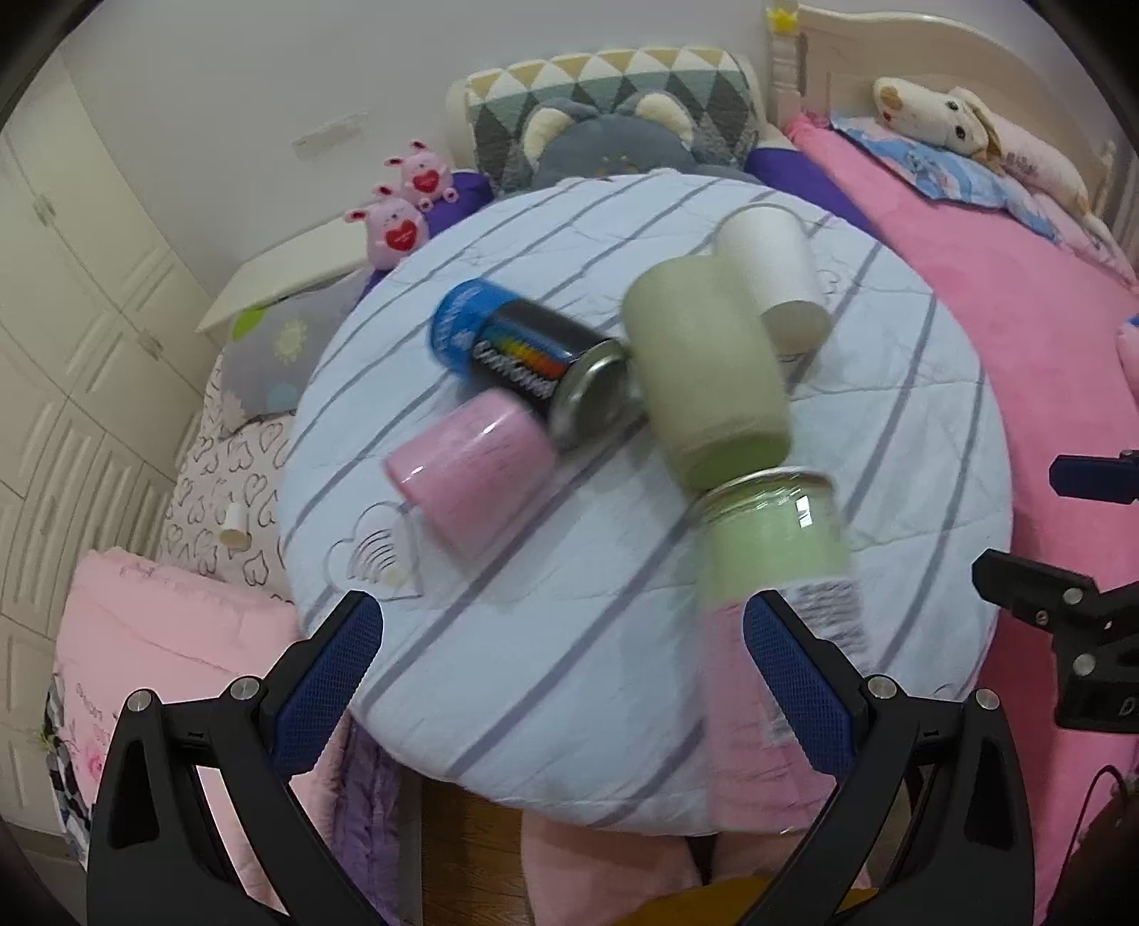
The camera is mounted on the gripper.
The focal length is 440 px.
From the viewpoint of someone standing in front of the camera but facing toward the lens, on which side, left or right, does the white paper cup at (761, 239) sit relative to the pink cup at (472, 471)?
Left.

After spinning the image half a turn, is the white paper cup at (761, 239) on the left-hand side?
Yes.

